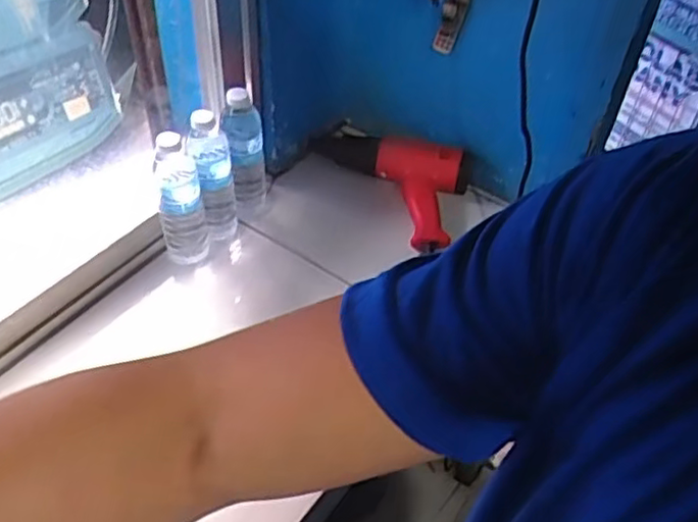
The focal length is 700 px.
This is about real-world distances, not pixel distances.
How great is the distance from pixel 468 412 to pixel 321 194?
0.926m

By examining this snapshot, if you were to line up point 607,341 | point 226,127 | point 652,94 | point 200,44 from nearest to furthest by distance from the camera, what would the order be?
1. point 607,341
2. point 200,44
3. point 226,127
4. point 652,94

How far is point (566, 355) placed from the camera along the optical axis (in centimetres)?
26.0

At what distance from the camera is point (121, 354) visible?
104.2cm

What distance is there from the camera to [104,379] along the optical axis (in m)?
0.294

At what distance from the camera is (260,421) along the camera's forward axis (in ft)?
0.946

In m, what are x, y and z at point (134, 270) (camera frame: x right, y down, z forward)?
(-0.317, 0.014, 1.029)

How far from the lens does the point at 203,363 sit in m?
0.314

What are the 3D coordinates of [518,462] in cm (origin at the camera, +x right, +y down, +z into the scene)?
(7.4, 8.8, 30.3)

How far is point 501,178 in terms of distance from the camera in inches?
47.34

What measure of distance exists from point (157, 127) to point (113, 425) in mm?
790

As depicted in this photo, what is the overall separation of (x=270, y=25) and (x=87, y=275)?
48.3cm

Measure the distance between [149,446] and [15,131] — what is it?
2.004 feet

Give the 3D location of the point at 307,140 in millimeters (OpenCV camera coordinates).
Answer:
(-74, -217, 1252)

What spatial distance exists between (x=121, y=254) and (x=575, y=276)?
84.5 centimetres

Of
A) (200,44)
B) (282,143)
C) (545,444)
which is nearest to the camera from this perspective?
(545,444)

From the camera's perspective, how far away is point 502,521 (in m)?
0.326

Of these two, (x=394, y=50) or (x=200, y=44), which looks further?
(x=394, y=50)

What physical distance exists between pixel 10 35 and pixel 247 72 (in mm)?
486

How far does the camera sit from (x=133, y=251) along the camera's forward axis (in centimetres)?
101.4

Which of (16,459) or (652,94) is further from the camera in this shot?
(652,94)

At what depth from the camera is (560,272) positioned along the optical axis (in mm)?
272
